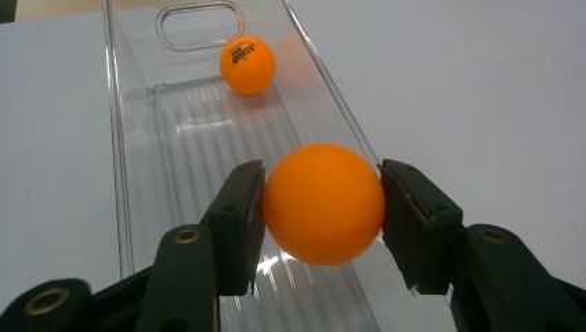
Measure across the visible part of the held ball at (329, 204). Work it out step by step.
Physical size ≈ 3.5 cm
Opposite edges: (264, 204), (384, 204)
Size in pixels = 384 - 264 = 120 px
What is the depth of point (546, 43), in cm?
30.4
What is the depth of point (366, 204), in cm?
7.9
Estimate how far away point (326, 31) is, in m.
0.282
